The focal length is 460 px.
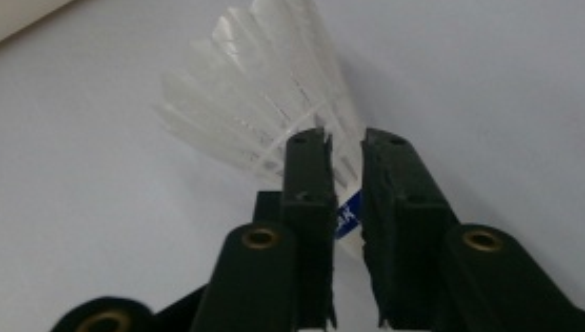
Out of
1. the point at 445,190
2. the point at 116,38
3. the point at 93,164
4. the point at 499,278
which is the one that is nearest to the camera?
the point at 499,278

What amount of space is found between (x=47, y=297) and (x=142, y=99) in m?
0.08

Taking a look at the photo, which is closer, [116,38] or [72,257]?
[72,257]

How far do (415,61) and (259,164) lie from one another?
74 mm

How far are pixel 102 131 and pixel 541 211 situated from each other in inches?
6.39

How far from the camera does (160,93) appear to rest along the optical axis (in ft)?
0.61

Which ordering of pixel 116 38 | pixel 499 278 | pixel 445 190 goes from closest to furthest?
pixel 499 278 → pixel 445 190 → pixel 116 38

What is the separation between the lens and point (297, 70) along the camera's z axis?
0.16 m

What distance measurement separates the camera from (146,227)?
163 millimetres

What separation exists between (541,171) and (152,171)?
0.447 ft

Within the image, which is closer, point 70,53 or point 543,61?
point 543,61

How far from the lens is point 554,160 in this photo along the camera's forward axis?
150 millimetres

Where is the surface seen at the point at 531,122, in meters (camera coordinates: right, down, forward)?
(0.083, -0.015, 0.157)

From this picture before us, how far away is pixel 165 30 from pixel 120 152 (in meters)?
0.06

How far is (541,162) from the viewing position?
150 millimetres

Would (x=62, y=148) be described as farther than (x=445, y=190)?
Yes

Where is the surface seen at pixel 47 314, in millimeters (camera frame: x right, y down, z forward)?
(-81, 49, 155)

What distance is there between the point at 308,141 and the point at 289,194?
2.6cm

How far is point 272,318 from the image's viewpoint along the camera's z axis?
0.185ft

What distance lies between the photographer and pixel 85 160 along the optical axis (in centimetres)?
17.9

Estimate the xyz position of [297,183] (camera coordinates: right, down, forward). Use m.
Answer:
(0.001, 0.003, 0.083)

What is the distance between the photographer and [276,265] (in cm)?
6.5

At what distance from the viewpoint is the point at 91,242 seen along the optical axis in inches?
6.44
